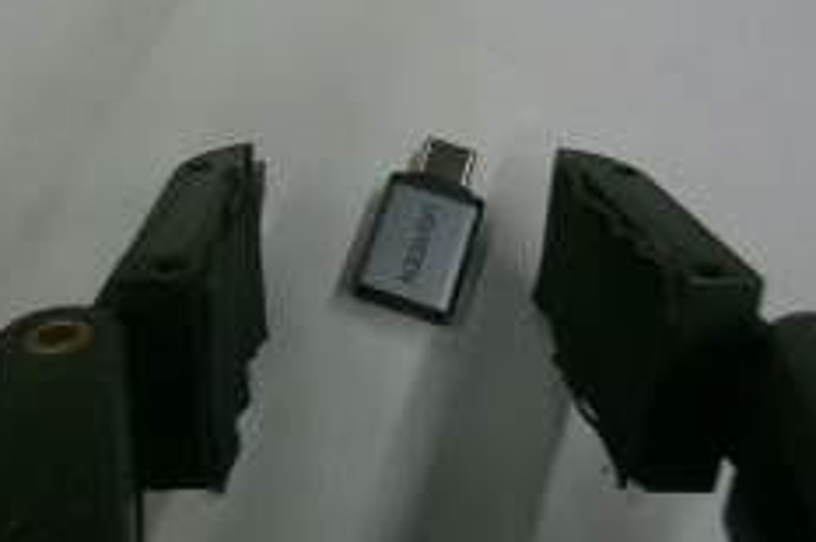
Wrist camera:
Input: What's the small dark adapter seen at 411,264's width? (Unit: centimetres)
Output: 1.3 centimeters
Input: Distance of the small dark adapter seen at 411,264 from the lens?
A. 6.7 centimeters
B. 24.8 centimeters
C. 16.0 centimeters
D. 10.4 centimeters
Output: D
